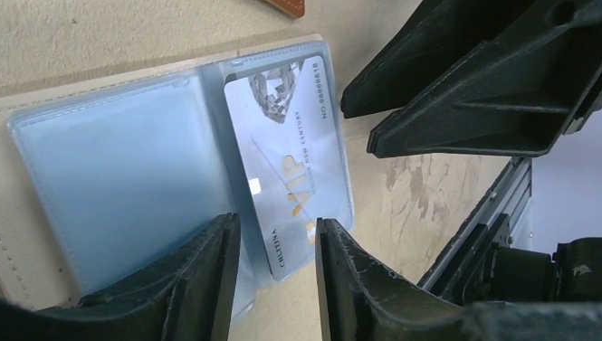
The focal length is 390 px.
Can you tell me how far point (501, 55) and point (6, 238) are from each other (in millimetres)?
171

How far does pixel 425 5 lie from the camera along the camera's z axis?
0.566ft

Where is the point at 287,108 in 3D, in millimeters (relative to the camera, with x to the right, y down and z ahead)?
(-6, -25, 160)

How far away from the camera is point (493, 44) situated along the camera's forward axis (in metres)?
0.148

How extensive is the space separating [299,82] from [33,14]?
94 mm

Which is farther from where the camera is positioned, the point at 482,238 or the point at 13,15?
the point at 482,238

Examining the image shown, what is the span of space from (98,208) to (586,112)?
0.645 feet

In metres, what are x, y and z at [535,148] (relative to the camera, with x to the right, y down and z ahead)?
(0.104, -0.010, 0.173)

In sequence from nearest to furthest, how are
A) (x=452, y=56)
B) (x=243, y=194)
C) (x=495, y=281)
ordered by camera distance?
1. (x=243, y=194)
2. (x=452, y=56)
3. (x=495, y=281)

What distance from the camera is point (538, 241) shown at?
716 mm

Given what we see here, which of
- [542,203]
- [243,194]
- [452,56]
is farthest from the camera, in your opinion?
[542,203]

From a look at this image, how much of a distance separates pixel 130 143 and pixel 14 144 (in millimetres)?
29

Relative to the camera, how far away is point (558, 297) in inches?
15.90

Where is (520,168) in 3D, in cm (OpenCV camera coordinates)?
(35.7, -0.3, 63.5)

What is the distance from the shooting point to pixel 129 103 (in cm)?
11.4

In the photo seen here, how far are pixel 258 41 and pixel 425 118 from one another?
79mm

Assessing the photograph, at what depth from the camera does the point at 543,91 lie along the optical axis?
0.166m

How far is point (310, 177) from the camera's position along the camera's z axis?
17.4 centimetres

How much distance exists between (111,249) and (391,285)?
7.9 centimetres

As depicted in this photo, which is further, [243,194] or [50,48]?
[243,194]

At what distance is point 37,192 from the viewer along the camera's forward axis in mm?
98

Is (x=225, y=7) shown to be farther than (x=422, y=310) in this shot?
Yes

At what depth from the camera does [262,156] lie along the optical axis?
15.4cm
